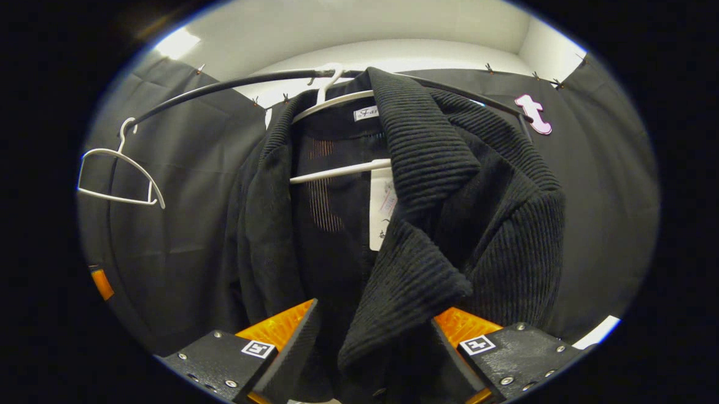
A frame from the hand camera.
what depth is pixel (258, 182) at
The depth is 17.7 cm.
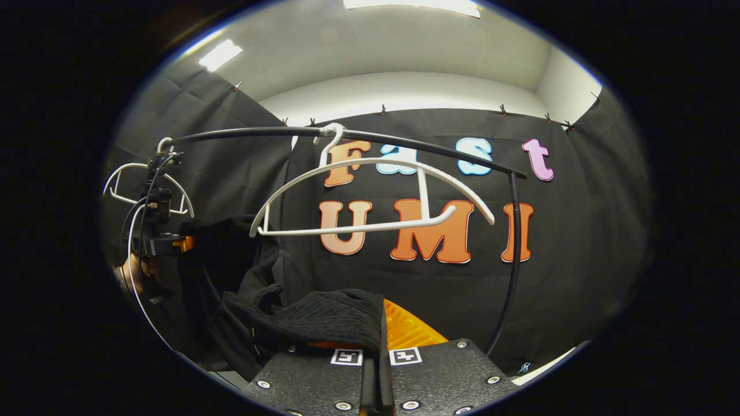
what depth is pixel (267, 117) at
The depth is 91.5 cm.
